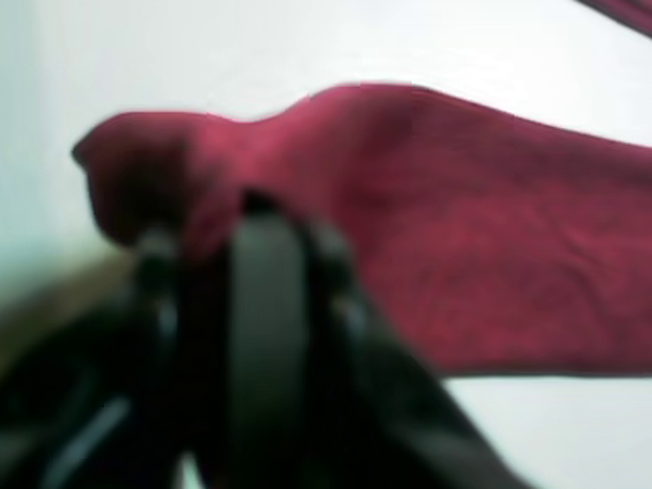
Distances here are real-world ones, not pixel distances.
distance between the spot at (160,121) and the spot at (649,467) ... 17 cm.
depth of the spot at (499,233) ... 27 cm.
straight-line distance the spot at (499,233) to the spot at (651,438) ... 7 cm.
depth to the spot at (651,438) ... 26 cm.
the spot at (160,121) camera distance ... 24 cm.
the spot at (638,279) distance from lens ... 27 cm.
